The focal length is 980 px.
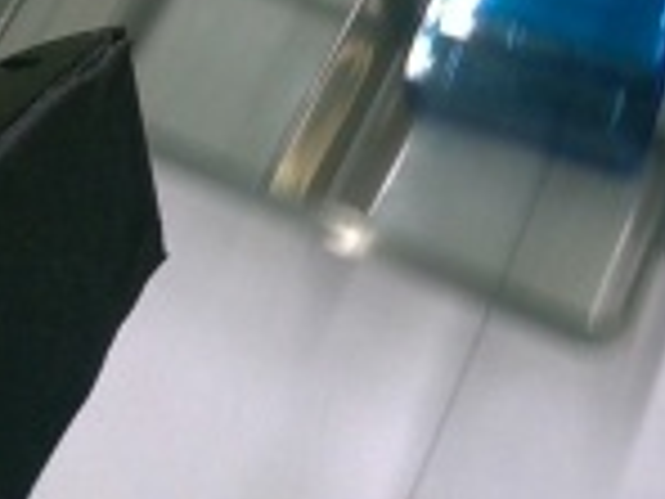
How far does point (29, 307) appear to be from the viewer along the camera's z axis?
8.3 cm

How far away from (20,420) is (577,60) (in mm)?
135

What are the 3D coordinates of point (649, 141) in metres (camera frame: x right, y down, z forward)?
(0.066, -0.022, 0.194)

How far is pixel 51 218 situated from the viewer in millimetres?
86

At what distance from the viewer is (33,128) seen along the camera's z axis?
83 millimetres

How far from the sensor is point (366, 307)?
20.6 centimetres

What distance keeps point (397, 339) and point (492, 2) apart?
0.071 m

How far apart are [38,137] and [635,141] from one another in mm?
139

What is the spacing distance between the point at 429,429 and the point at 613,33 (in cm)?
8.7

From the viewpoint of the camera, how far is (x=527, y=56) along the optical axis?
7.40 inches

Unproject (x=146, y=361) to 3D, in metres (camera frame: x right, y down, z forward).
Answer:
(-0.037, 0.023, 0.212)

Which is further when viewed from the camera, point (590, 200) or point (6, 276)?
point (590, 200)

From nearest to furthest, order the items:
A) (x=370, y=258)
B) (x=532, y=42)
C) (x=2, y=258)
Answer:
(x=2, y=258) → (x=532, y=42) → (x=370, y=258)

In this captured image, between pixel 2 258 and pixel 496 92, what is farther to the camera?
pixel 496 92

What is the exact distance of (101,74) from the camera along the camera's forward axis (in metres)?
0.092

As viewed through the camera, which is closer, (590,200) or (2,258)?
(2,258)

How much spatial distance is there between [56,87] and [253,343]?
126 mm

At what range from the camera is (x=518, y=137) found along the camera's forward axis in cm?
20.3

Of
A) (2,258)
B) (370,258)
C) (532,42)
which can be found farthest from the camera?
(370,258)

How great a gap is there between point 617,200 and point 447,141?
0.038 meters

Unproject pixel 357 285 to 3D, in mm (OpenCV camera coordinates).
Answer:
(6, 7, 207)

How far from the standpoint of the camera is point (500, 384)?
0.197 meters

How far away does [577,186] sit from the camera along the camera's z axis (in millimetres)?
201
